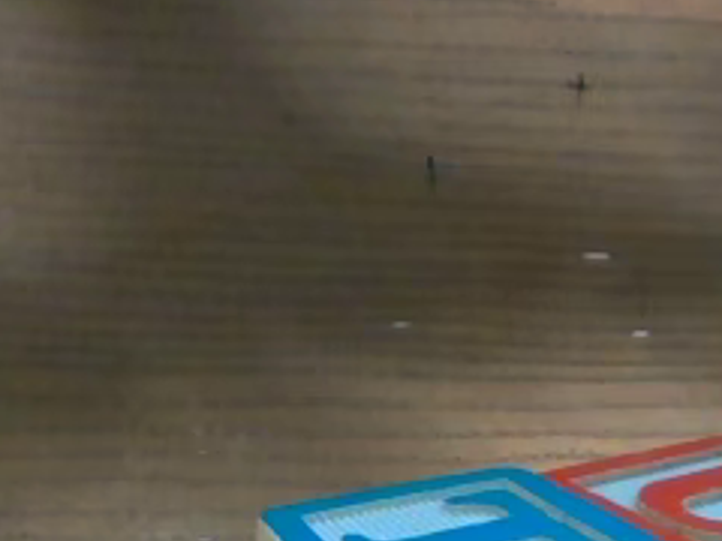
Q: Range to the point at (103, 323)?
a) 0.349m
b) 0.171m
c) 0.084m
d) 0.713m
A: b) 0.171m
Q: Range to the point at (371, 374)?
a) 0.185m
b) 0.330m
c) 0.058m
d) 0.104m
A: a) 0.185m
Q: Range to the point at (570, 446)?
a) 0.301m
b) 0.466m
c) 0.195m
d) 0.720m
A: c) 0.195m
